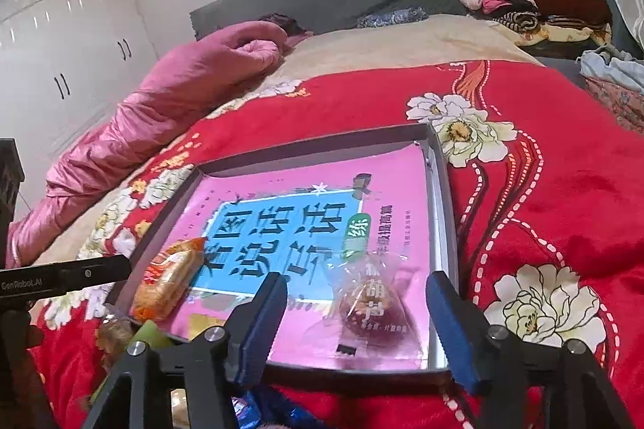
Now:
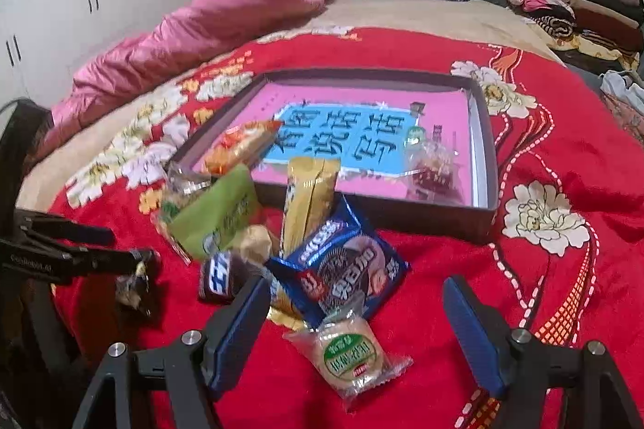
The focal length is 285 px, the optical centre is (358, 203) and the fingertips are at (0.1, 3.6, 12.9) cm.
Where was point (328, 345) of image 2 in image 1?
out of view
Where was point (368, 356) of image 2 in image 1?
out of view
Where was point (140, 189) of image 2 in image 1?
[95, 322]
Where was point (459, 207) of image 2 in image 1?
[394, 372]
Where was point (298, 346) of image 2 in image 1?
out of view
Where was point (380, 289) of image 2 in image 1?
out of view
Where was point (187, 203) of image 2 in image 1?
[118, 355]
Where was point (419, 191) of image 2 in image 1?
[343, 347]
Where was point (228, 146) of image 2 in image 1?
[151, 281]
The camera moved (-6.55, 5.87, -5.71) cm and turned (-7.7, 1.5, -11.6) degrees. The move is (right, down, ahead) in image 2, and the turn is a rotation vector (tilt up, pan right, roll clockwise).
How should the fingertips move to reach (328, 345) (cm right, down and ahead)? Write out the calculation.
Match in image 1: out of view, so can't triangulate
Depth by eye: about 12.7 cm
Right of the camera: about -1.5 cm
Down from the camera: about 7.0 cm
From the fingertips = (right, down, depth) - fingertips = (-1.5, 7.0, 12.7) - (0.1, 3.6, 12.9) = (-1.6, 3.4, -0.2) cm
Between the fingers? no
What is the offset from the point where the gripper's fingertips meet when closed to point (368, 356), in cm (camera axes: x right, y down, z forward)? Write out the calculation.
Match in image 1: out of view, so can't triangulate
Depth by eye: about 12.8 cm
Right of the camera: about 0.5 cm
Down from the camera: about 7.6 cm
From the fingertips = (right, down, depth) - fingertips = (0.5, 7.6, 12.8) - (0.1, 3.6, 12.9) = (0.4, 4.0, -0.1) cm
Between the fingers? no
